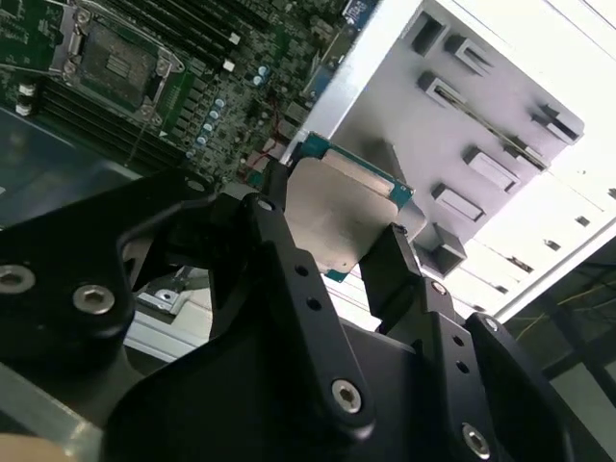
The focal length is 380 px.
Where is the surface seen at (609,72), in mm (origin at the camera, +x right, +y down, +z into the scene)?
(274, -141, 340)

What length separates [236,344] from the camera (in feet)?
0.23

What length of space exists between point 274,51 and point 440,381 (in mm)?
313

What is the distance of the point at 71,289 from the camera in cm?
6.1

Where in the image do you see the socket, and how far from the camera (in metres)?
[115,63], 0.331 metres

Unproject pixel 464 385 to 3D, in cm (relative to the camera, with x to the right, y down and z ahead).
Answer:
(3.3, 3.2, 7.8)

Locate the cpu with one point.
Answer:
(342, 217)

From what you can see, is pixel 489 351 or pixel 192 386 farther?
pixel 489 351

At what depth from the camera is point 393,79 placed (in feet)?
1.13

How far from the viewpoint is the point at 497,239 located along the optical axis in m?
0.44

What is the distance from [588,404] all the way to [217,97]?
193.6cm

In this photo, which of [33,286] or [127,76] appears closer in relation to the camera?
[33,286]

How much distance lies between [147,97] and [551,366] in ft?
6.63

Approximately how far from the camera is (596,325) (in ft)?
5.21

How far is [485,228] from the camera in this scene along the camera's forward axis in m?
0.43

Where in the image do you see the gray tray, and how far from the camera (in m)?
(438,137), 0.371 m

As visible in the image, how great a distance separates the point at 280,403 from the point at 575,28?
401mm

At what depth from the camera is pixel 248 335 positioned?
0.07 metres

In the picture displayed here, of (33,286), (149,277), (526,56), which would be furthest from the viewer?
(526,56)

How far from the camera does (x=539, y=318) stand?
5.094 ft
